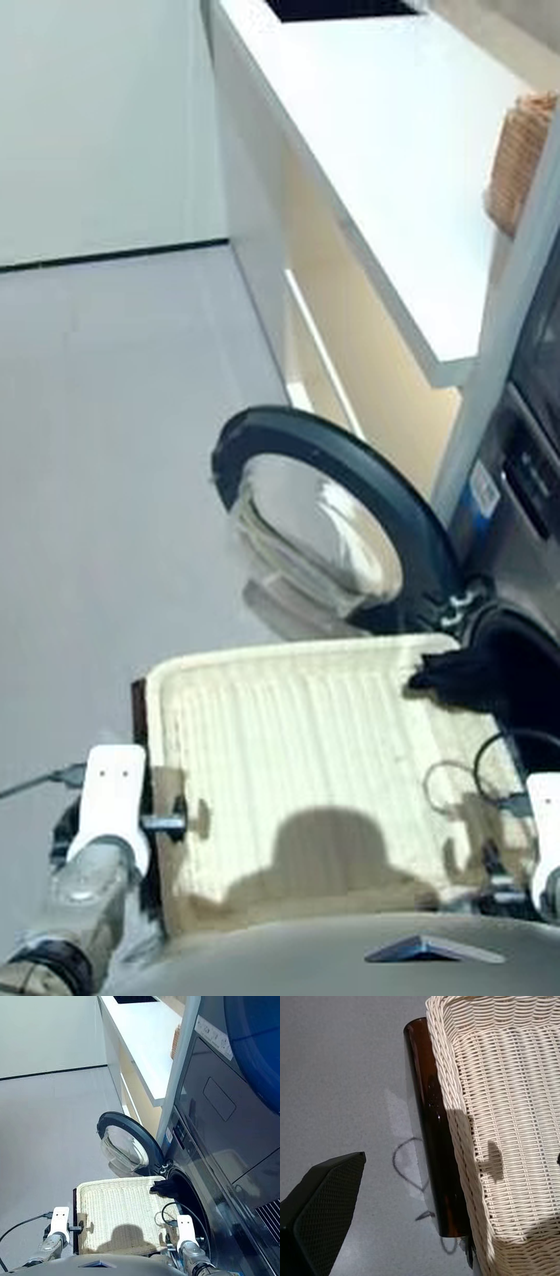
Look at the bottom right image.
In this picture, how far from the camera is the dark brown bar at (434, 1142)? roughly 0.280 meters
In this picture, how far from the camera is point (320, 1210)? roughly 0.076 meters
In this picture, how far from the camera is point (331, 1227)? roughly 0.083 meters
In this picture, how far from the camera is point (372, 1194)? roughly 0.643 meters
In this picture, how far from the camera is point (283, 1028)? roughly 0.732 meters
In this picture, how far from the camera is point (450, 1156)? roughly 0.268 meters
